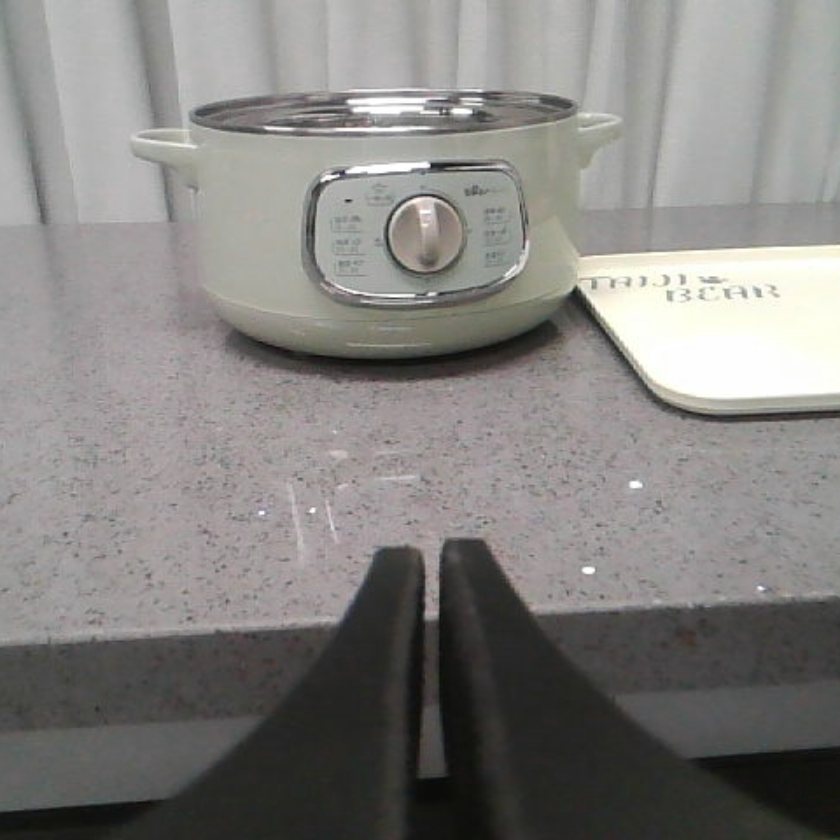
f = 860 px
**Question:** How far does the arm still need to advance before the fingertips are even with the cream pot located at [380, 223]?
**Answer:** Roughly 336 millimetres.

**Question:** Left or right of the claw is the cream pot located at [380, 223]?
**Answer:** Easy: left.

